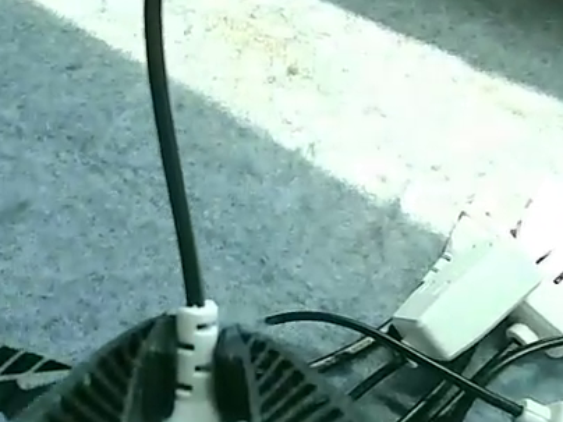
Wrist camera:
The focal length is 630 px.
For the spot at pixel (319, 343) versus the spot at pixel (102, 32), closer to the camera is the spot at pixel (319, 343).
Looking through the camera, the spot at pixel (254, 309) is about 24.7 cm away.
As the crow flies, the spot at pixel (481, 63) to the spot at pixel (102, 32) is 19.8 cm.
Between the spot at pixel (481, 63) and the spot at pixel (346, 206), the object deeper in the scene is the spot at pixel (481, 63).
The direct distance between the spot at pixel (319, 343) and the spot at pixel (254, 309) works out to 2.9 cm.
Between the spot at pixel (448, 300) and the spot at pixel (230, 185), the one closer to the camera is the spot at pixel (448, 300).
